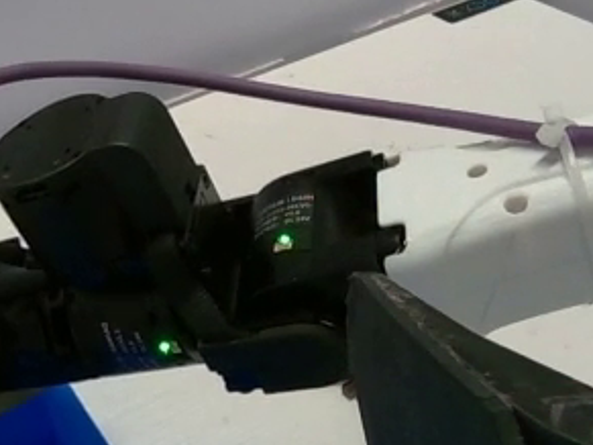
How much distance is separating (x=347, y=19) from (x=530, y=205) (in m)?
0.69

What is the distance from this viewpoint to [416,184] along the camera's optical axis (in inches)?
11.90

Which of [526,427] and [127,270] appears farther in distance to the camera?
[127,270]

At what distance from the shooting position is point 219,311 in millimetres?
302

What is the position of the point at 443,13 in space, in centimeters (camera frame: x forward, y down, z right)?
(94.0, -23.7, 16.3)

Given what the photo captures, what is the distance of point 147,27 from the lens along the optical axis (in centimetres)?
76.7

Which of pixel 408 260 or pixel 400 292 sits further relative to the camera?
pixel 408 260

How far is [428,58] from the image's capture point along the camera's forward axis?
0.86 metres

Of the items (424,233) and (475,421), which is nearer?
(475,421)

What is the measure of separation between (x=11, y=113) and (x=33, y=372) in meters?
0.45

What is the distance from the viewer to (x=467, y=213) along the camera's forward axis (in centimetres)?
28.4

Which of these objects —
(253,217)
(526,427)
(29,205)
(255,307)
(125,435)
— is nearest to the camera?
(526,427)

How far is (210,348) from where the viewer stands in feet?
0.99

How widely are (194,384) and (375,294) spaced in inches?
16.26

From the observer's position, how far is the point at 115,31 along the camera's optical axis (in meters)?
0.75

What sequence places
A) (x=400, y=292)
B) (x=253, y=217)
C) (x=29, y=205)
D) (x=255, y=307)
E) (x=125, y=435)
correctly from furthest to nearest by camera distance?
(x=125, y=435)
(x=253, y=217)
(x=255, y=307)
(x=29, y=205)
(x=400, y=292)

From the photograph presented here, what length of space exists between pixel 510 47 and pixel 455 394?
2.717 ft

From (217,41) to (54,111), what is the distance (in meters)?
0.55

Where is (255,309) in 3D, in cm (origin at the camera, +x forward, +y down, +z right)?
(29.9, 3.2, -1.6)

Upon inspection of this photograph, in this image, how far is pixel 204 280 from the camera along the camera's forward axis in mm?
305

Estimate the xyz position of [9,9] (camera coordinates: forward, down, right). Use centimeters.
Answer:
(66.7, -18.7, -25.1)

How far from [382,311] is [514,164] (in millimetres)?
176

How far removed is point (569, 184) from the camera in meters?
0.28
